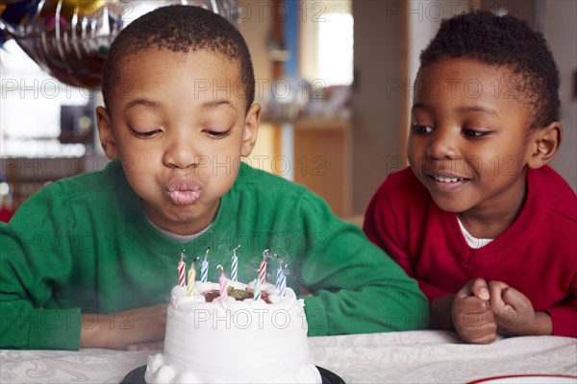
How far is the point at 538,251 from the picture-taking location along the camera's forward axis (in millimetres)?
1166

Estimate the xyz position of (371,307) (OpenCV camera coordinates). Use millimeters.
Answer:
(125, 173, 1037)

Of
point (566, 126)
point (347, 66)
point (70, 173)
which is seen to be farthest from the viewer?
point (347, 66)

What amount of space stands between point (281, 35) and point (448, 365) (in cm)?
525

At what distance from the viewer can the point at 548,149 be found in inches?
45.7

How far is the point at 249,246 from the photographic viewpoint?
1.11 metres

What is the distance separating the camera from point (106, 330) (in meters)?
0.96

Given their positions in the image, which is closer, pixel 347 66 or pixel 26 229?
pixel 26 229

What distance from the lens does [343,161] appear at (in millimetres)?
4219

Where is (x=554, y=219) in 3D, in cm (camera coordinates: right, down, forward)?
(44, 5, 115)

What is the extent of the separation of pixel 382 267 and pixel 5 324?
1.83 feet

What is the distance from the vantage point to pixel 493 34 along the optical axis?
1.09 m

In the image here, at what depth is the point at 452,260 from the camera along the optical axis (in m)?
1.22

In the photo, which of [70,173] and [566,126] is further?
[70,173]

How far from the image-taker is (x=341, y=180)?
13.1 ft

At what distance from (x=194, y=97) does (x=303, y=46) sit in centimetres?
513

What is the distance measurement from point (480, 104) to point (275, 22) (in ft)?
16.5

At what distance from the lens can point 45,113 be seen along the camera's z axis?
648 centimetres

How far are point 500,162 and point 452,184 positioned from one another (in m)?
0.08

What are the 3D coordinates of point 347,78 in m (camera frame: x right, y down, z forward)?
(0.48, -0.92, 5.60)

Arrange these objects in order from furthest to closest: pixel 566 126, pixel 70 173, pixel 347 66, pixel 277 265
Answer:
pixel 347 66 > pixel 70 173 > pixel 566 126 > pixel 277 265

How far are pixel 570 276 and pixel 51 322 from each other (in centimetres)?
81
